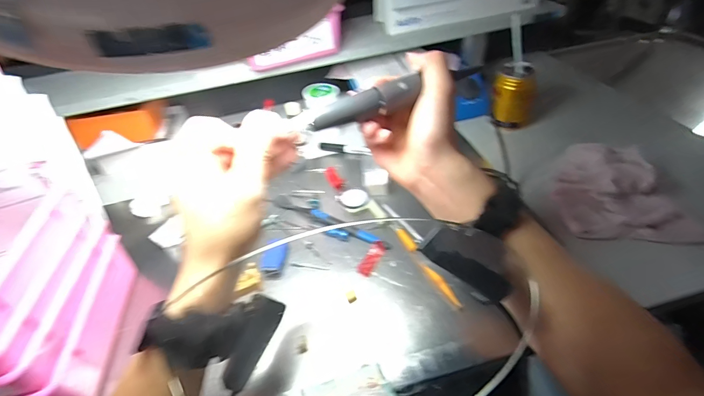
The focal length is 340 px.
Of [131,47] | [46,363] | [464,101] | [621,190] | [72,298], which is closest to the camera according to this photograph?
[131,47]

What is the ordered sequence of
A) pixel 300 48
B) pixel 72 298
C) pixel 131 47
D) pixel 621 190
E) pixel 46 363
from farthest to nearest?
pixel 300 48
pixel 621 190
pixel 72 298
pixel 46 363
pixel 131 47

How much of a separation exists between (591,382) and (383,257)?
212 mm

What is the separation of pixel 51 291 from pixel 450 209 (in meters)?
0.348

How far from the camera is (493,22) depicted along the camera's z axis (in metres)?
0.479

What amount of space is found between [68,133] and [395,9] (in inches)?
18.47

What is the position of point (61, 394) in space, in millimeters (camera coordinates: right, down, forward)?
(-238, 160, 276)

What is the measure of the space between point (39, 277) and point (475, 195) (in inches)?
14.45

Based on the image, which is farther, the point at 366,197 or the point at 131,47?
the point at 366,197

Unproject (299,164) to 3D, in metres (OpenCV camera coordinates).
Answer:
(-0.083, -0.053, 0.535)

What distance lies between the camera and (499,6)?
56.3 centimetres

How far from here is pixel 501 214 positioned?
0.885ft

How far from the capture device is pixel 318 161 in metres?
0.592

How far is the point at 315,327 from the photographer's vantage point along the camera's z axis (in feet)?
1.132

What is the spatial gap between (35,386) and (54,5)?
287 mm

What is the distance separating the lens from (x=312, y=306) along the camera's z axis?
361 mm

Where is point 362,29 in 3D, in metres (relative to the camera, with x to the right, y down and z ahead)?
(0.018, -0.292, 0.583)

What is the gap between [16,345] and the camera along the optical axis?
250 millimetres

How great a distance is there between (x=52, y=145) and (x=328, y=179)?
0.318m

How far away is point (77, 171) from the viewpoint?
1.140 ft

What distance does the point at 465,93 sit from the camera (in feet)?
1.922

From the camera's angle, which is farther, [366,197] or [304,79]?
[304,79]

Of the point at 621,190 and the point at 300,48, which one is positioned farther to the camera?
the point at 300,48
